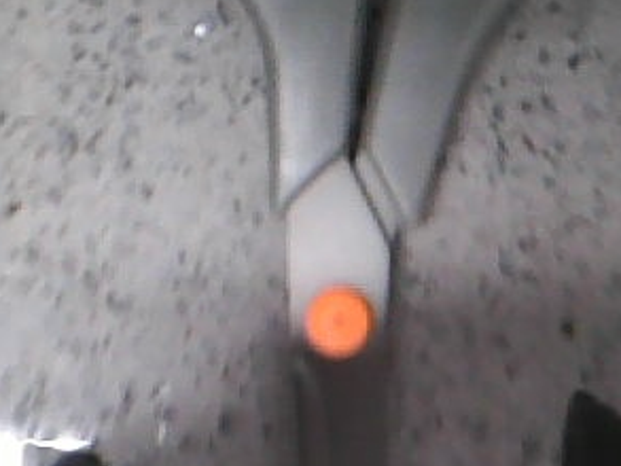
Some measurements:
(1) Between the surface at (60,191) and the surface at (446,162), what's the distance in metres? Round it.
Solution: 0.06 m
(2) Distance of the surface at (289,98) from the lens?
[A] 0.16 m
[B] 0.24 m
Solution: A
(3) Say the depth of the surface at (287,447).
[A] 0.16 m
[B] 0.27 m
[C] 0.10 m
Solution: A
